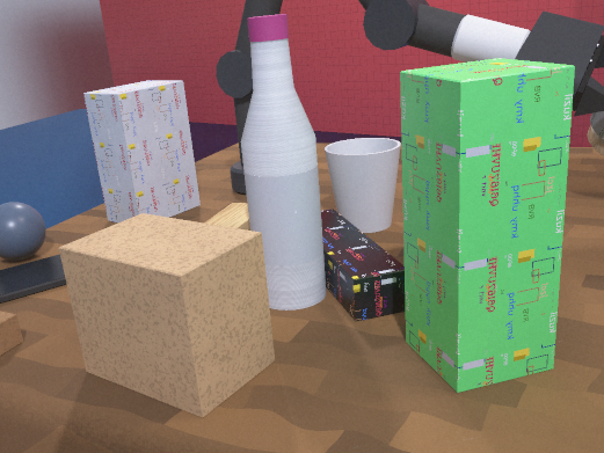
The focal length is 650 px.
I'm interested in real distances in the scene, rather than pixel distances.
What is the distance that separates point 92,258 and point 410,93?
228 millimetres

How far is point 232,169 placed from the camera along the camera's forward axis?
0.881 m

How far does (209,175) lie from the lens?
3.266ft

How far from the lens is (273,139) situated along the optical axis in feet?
1.629

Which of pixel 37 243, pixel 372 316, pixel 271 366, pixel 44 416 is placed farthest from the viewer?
pixel 37 243

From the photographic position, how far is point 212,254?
40.1cm

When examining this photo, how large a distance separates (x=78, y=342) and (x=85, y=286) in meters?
0.102

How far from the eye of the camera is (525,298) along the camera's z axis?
0.408 m

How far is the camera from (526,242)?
15.56 inches

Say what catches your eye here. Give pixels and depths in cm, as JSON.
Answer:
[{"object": "box", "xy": [143, 148], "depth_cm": 76.2}]

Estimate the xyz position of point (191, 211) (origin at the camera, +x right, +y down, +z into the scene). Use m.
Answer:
(-0.141, -0.019, 0.827)

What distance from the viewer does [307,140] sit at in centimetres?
50.7

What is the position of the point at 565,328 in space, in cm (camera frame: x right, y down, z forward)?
(19.0, 7.4, 48.2)

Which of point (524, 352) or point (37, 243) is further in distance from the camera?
point (37, 243)

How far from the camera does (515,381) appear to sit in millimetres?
422

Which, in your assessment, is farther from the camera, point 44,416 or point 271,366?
point 271,366

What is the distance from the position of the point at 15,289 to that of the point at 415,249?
390mm

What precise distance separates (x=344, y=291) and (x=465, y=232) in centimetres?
16.6
